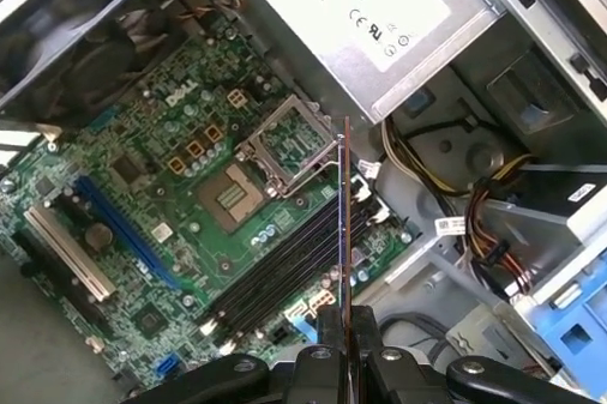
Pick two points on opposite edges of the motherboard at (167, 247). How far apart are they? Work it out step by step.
Real size ≈ 24.8 cm
Endpoints: (78, 328), (318, 112)
Apparent size = √((318 − 78)² + (328 − 112)²) = 323 px
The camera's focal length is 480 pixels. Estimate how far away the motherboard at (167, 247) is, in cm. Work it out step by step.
Distance = focal length × real size / apparent size = 480 × 24.8 / 323 = 36.9 cm
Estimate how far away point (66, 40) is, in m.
0.217
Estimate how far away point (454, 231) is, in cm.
33.5
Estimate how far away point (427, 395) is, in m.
0.096
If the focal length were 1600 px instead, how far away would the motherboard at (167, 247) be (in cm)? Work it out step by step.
Distance = focal length × real size / apparent size = 1600 × 24.8 / 323 = 122.8 cm
